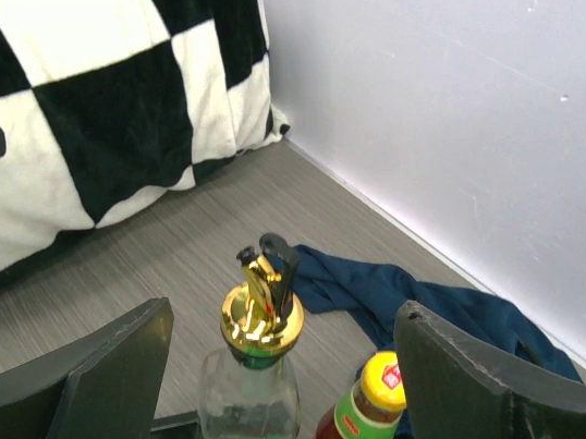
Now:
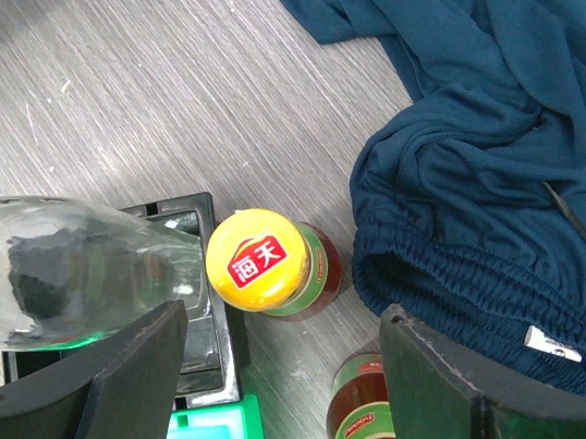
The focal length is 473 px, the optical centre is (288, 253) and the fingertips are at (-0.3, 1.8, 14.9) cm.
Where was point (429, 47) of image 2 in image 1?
[385, 313]
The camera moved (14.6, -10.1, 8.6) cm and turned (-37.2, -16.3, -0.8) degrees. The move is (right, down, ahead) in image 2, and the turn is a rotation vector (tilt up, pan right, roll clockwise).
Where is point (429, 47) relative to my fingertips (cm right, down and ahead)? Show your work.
Match in image 1: (385, 313)
Lens distortion: small
With the camera's turn undone = (385, 313) rotated by (37.2, 16.3, 0.8) degrees = (574, -33)
Shift in x = 574 - 429 = 145 px
Pixels from centre = 574 - 288 = 286 px
Depth = (focal length * move right - pixels from centre * move ahead) / shift = (473 * 14.6 - 286 * 8.6) / 145 = (6905.8 - 2459.6) / 145 = 4446.2 / 145 = 30.7 cm
Right of the camera ≈ 9.3 cm
Down from the camera ≈ -13.5 cm
From the fingertips = (right, down, depth) - fingertips = (9.3, -13.5, 30.7) - (-0.3, 1.8, 14.9) = (9.6, -15.3, 15.8) cm
Between the fingers? no
